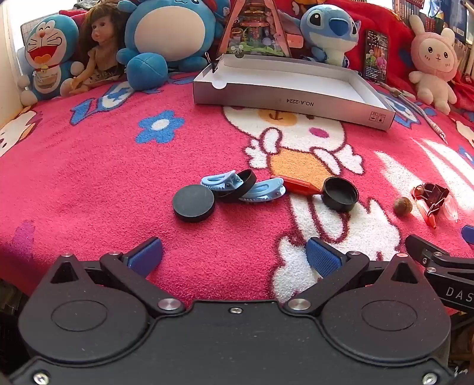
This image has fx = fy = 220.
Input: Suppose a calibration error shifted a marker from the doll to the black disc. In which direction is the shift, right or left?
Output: right
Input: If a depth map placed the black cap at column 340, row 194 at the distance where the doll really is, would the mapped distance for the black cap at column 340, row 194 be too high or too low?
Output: too high
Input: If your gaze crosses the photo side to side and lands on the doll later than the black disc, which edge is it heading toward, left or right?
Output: left
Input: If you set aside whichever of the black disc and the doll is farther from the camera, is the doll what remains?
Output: no
